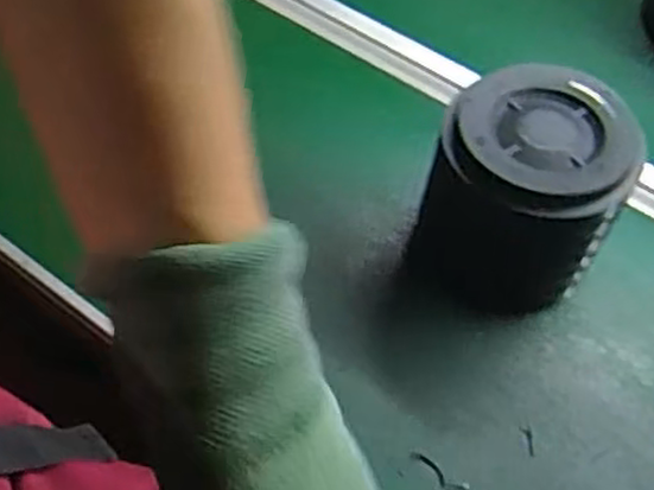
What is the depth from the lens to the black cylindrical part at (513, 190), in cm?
56.9
